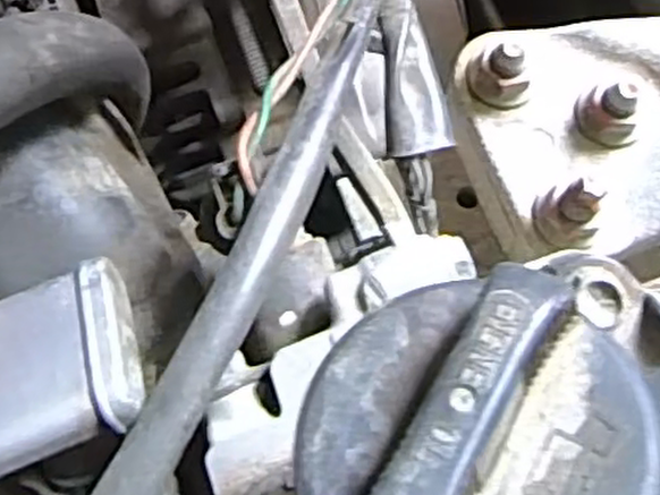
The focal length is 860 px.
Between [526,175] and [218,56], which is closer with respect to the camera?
[526,175]

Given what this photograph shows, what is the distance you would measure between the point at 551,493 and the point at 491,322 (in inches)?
0.92

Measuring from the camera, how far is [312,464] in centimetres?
11.7

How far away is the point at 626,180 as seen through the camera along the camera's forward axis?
8.66 inches

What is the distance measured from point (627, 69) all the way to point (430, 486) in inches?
6.36

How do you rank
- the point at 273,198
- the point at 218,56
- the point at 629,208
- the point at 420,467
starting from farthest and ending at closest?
1. the point at 218,56
2. the point at 629,208
3. the point at 273,198
4. the point at 420,467

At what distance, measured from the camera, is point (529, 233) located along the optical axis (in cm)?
22.2

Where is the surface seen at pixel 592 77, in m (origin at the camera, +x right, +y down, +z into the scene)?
(0.070, -0.046, 0.225)

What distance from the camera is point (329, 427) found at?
11.9 centimetres

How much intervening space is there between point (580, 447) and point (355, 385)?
0.031 metres

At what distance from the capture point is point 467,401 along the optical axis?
10.2 centimetres

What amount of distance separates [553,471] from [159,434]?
6.3 cm

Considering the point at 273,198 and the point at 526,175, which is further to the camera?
the point at 526,175

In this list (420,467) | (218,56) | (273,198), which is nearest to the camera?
(420,467)

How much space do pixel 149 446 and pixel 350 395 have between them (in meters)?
0.038

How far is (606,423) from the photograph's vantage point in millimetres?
111

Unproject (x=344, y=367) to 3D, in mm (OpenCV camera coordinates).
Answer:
(2, 17, 123)

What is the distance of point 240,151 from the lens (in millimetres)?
158

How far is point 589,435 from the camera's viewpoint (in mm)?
111

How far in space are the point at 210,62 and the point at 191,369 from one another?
14.3 centimetres

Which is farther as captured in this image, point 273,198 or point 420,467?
point 273,198

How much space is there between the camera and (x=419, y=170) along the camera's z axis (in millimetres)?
189

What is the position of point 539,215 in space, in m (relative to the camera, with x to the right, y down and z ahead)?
(0.054, -0.008, 0.218)
